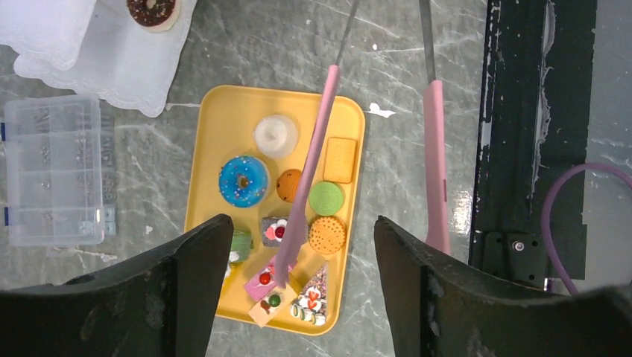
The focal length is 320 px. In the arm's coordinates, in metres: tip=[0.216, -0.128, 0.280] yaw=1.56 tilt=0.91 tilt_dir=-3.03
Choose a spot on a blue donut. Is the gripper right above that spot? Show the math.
Blue donut: pixel (244, 175)
Going straight down, the gripper lands at: (345, 197)
Offset right in the picture ≈ -0.126 m
Offset up in the picture ≈ 0.027 m
Picture right, in the arm's axes = (cos(yaw), sin(yaw)) = (cos(1.56), sin(1.56)) = (0.011, 1.000)
Picture up, in the arm's axes = (-sin(yaw), cos(yaw)) = (-1.000, 0.011)
Move = offset right · picture right + offset up · picture up = -0.126 · (0.011, 1.000) + 0.027 · (-1.000, 0.011) = (-0.028, -0.126) m
New position = tip + move = (0.216, -0.128) + (-0.028, -0.126) = (0.188, -0.254) m
Length of the move = √((-0.028)² + (-0.126)²) = 0.129 m
Lined up (within 0.02 m)? 0.129 ≥ 0.02, so no
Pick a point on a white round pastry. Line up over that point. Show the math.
White round pastry: pixel (275, 134)
Going straight down, the gripper lands at: (345, 197)
Offset right in the picture ≈ -0.086 m
Offset up in the picture ≈ 0.078 m
Picture right, in the arm's axes = (cos(yaw), sin(yaw)) = (cos(1.56), sin(1.56)) = (0.011, 1.000)
Picture up, in the arm's axes = (-sin(yaw), cos(yaw)) = (-1.000, 0.011)
Move = offset right · picture right + offset up · picture up = -0.086 · (0.011, 1.000) + 0.078 · (-1.000, 0.011) = (-0.079, -0.085) m
New position = tip + move = (0.216, -0.128) + (-0.079, -0.085) = (0.137, -0.213) m
Length of the move = √((-0.079)² + (-0.085)²) = 0.116 m
Lined up already (within 0.02 m)? 0.116 ≥ 0.02, so no
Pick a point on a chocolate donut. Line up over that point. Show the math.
Chocolate donut: pixel (145, 16)
Going straight down, the gripper lands at: (345, 197)
Offset right in the picture ≈ -0.267 m
Offset up in the picture ≈ 0.239 m
Picture right, in the arm's axes = (cos(yaw), sin(yaw)) = (cos(1.56), sin(1.56)) = (0.011, 1.000)
Picture up, in the arm's axes = (-sin(yaw), cos(yaw)) = (-1.000, 0.011)
Move = offset right · picture right + offset up · picture up = -0.267 · (0.011, 1.000) + 0.239 · (-1.000, 0.011) = (-0.242, -0.264) m
New position = tip + move = (0.216, -0.128) + (-0.242, -0.264) = (-0.026, -0.392) m
Length of the move = √((-0.242)² + (-0.264)²) = 0.358 m
Lined up already (within 0.02 m)? 0.358 ≥ 0.02, so no
